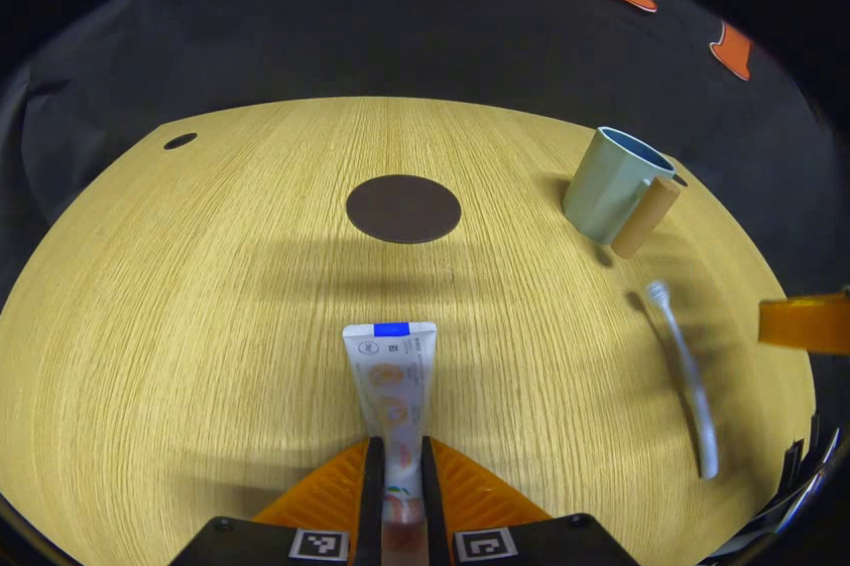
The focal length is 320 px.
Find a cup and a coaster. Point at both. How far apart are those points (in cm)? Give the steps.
Cup: at (607, 183), depth ≈ 21.1 cm
Coaster: at (403, 208), depth ≈ 25.7 cm
Gap across the image ≈ 17.2 cm
Depth gap = 25.7 − 21.1 = 4.6 cm
Straight-line distance = √(gap across the image² + depth gap²) = √(17.2² + 4.6²) = 17.8 cm
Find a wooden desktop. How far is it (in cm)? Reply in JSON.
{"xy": [158, 339], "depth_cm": 17.7}
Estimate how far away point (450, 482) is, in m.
0.099
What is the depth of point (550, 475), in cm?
14.5
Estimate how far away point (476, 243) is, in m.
0.241
